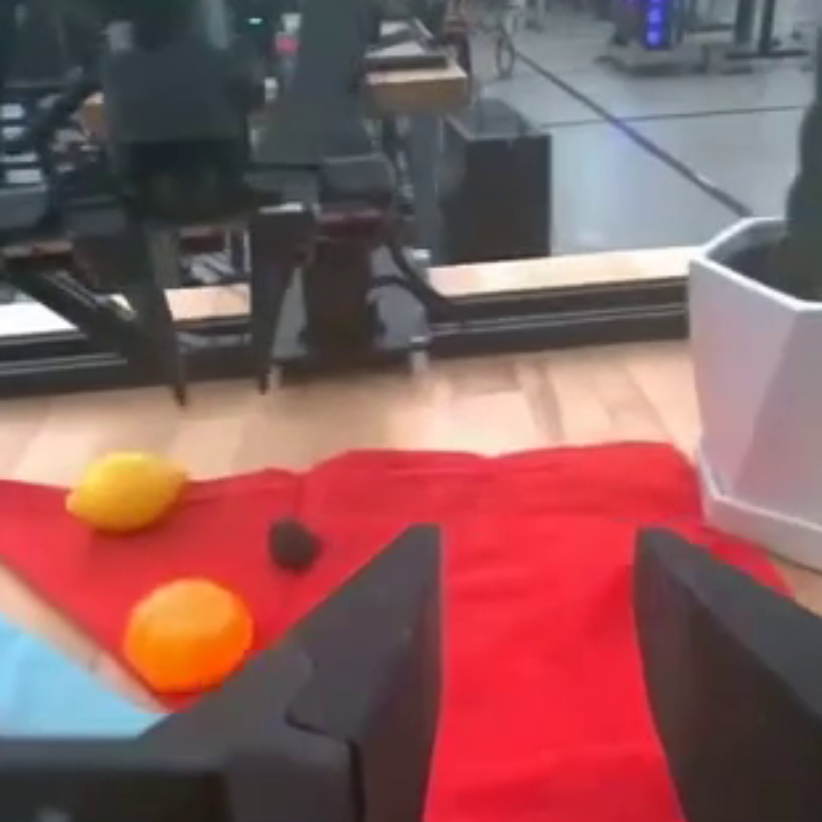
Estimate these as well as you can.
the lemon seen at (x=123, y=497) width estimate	4.6 cm.
